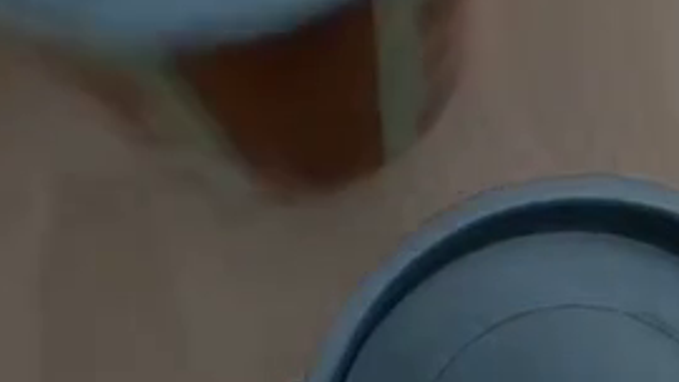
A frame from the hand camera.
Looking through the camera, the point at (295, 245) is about 130 mm away.
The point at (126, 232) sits 133 mm from the camera.
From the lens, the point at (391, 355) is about 96 mm away.
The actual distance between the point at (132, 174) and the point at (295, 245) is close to 27 mm.
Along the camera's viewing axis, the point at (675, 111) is 131 mm out.
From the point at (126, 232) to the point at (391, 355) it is 54 mm.
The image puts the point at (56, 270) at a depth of 132 mm.
